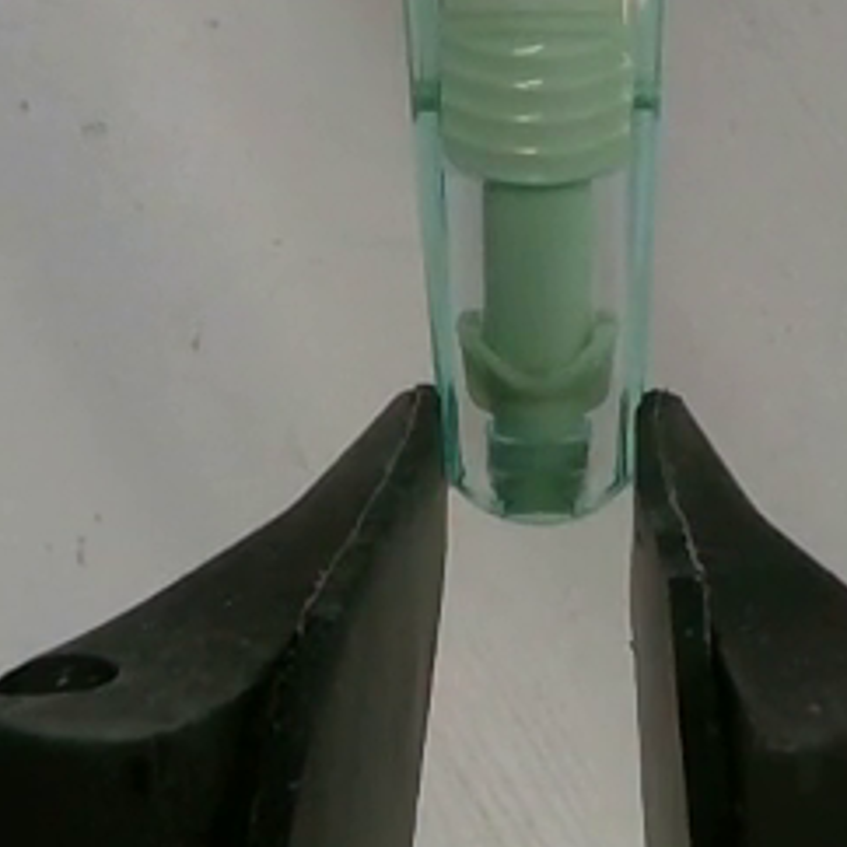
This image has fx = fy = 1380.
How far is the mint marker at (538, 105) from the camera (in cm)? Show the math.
Physical size ≈ 2.3 cm
Edge pixels: (414, 105), (656, 105)
Size in the image = 656 - 414 = 242 px
Depth = focal length × physical size / size in the image = 1380 × 2.3 / 242 = 13.1 cm
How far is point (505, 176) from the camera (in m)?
0.130
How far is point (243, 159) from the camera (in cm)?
36.8
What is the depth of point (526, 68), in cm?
12.8
